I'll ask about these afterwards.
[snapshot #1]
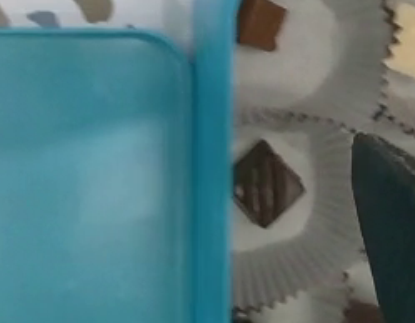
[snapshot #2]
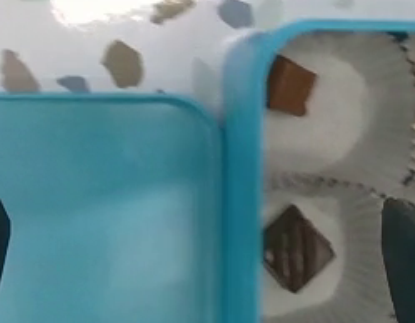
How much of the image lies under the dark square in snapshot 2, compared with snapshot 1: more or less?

less

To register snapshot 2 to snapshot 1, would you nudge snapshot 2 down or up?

up

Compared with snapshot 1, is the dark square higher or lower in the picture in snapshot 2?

lower

